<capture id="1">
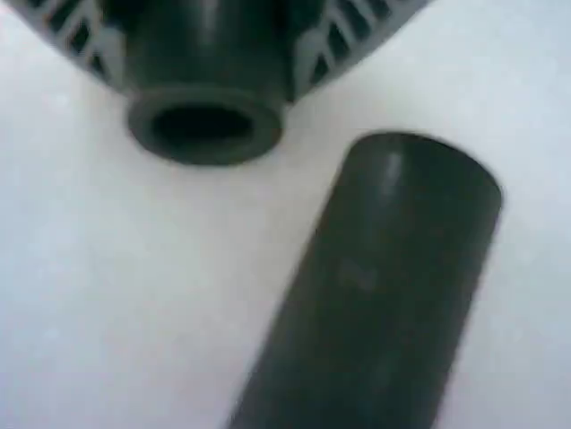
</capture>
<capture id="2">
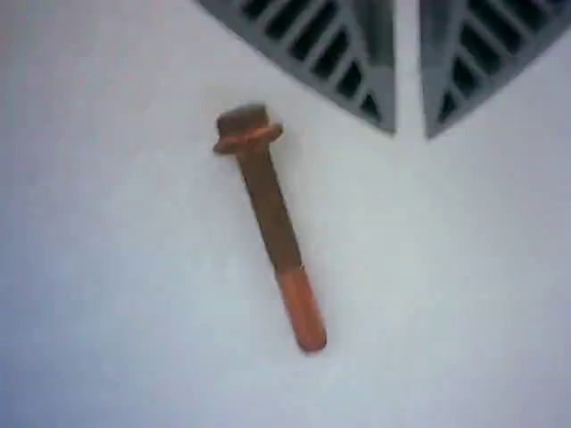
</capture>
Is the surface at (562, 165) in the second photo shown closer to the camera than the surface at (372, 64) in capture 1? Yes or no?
no

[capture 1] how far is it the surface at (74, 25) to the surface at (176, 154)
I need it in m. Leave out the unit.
0.034

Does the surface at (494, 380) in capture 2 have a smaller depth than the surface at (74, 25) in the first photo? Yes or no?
no

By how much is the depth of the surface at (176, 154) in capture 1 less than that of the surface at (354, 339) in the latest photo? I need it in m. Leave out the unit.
0.138

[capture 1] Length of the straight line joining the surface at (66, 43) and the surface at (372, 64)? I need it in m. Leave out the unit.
0.082

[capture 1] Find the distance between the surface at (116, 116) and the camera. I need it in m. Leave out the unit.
0.125

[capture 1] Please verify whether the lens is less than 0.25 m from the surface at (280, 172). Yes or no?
yes

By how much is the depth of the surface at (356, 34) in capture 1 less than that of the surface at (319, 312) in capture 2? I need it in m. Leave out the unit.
0.145

